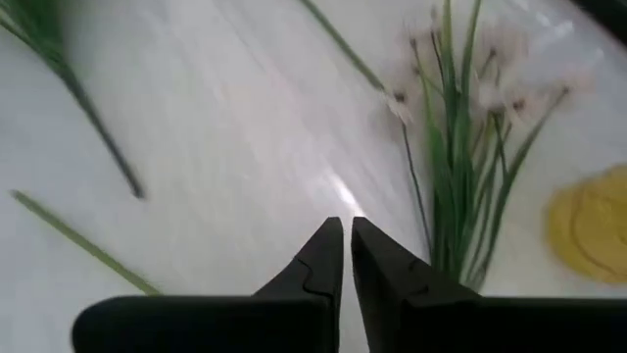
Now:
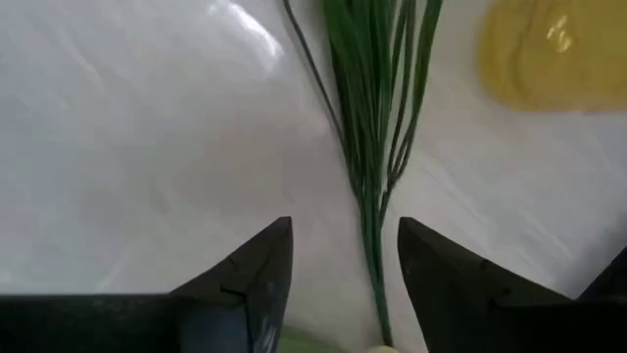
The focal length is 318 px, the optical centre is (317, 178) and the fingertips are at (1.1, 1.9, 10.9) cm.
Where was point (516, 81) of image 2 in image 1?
[581, 251]
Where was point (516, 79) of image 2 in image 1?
[581, 251]
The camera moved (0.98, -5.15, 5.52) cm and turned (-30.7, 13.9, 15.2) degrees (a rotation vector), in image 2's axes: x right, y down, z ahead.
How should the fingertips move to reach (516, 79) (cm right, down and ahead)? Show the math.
In image 1: (581, 251)
Lens distortion: small
Without the rotation = (581, 251) rotated by (30.7, -13.9, -15.2) degrees = (471, 21)
Parallax in y = 21 − 79 = -58 px
Pixels from centre = 21 − 178 = -157 px
Depth = (focal length × move down − pixels from centre × move ahead) / parallax = (318 × (-5.15) − (-157) × 5.52) / (-58) = (-1637.7 − (-866.64)) / (-58) = -771.06 / (-58) = 13.3 cm
Right of the camera = (x − centre x) × depth / focal length = (516 − 317) × 13.3 / 318 = 8.3 cm
Down from the camera = (y − centre y) × depth / focal length = (79 − 178) × 13.3 / 318 = -4.1 cm
From the fingertips = (right, down, depth) − fingertips = (8.3, -4.1, 13.3) − (1.1, 1.9, 10.9) = (7.2, -6.0, 2.4) cm
Would closing now pinch that exact spot? no
